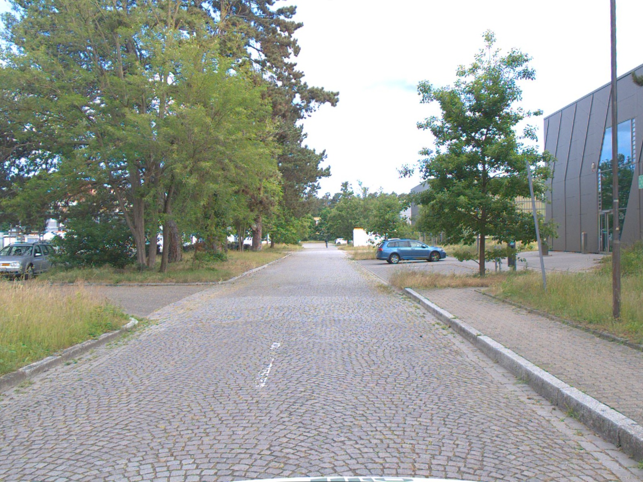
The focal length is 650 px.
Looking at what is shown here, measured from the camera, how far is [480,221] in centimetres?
2035

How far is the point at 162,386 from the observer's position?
713 centimetres

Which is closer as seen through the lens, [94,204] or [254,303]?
[254,303]

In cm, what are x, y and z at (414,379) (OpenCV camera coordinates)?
(104, 148, 725)

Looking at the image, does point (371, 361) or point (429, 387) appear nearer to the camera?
point (429, 387)

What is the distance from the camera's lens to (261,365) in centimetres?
807

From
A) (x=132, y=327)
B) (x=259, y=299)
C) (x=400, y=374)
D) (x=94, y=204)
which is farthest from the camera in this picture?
(x=94, y=204)

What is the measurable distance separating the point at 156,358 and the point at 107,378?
3.94ft

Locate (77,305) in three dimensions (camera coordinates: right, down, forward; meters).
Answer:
(-4.26, 1.07, 11.39)

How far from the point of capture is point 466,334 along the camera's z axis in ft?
35.7

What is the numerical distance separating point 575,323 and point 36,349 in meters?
8.15

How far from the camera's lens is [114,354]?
31.4 ft

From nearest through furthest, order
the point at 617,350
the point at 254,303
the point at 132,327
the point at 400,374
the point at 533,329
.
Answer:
the point at 400,374, the point at 617,350, the point at 533,329, the point at 132,327, the point at 254,303

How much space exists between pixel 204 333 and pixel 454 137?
1278cm

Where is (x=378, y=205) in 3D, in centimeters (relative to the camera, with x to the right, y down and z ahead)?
(467, -277, 5335)

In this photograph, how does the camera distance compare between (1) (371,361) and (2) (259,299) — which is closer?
(1) (371,361)

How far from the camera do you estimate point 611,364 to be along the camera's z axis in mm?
7336

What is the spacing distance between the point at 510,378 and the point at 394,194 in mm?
45540

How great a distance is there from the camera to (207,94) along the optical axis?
22.5 m

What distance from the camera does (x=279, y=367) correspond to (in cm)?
787

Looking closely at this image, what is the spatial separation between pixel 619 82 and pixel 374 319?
598cm

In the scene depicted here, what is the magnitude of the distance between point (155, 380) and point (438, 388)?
3.16 meters

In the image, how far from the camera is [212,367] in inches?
315
